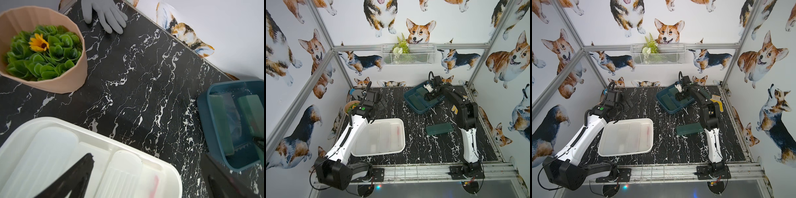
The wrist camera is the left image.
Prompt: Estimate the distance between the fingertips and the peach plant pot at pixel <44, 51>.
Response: 22.7 cm

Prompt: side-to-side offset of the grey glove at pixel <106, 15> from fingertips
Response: 13.3 cm left

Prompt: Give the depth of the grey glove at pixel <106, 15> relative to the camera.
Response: 35.4 cm

